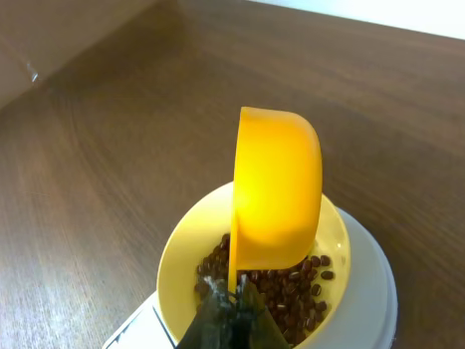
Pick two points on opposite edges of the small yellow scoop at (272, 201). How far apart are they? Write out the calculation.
Real size ~ 2.9 cm
Edge pixels: (233, 199), (320, 204)
Apparent size = sqrt((320 - 233)**2 + (204 - 199)**2) = 87 px
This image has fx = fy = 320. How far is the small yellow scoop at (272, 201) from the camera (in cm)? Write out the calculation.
Depth = focal length * real size / apparent size = 320 * 2.9 / 87 = 10.7 cm
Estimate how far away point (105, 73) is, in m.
0.663
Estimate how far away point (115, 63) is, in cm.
67.8
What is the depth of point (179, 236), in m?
0.225
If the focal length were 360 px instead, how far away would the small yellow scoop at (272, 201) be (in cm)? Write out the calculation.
Depth = focal length * real size / apparent size = 360 * 2.9 / 87 = 12.0 cm
